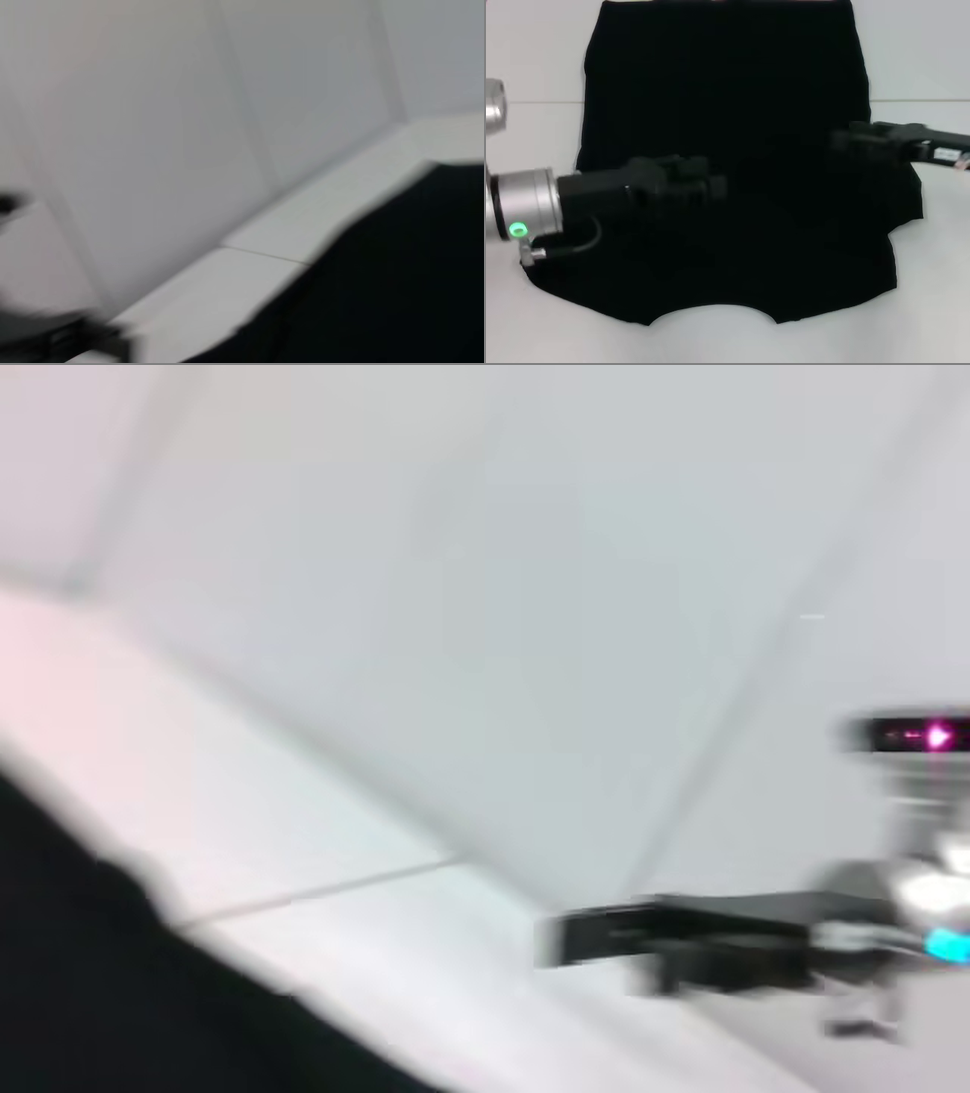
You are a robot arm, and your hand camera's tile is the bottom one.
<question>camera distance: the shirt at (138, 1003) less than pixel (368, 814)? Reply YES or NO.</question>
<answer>YES</answer>
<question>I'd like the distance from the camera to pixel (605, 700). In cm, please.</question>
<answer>Somewhere near 88.5 cm.</answer>
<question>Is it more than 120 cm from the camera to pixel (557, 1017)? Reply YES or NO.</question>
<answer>NO</answer>
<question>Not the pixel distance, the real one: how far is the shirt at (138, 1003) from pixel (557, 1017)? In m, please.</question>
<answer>Roughly 0.332 m.</answer>
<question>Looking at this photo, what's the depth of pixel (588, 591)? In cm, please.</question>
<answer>That's 89.0 cm.</answer>
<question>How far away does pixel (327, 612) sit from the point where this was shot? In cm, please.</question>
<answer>Looks like 99.7 cm.</answer>
